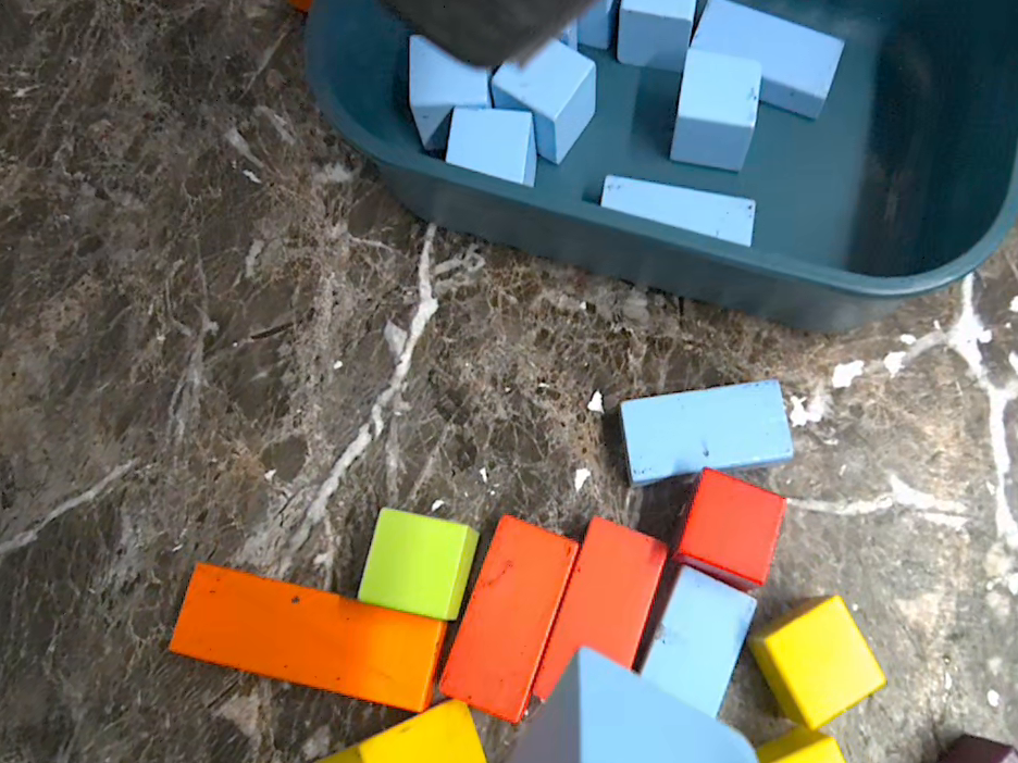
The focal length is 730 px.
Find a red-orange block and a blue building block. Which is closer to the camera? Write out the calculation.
Red-orange block: pixel (497, 649), depth ≈ 24.7 cm
Blue building block: pixel (794, 51), depth ≈ 30.4 cm
Comparison: 24.7 < 30.4
Closer to the camera: red-orange block
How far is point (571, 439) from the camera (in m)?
0.28
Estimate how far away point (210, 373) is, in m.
0.28
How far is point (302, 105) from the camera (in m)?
0.31
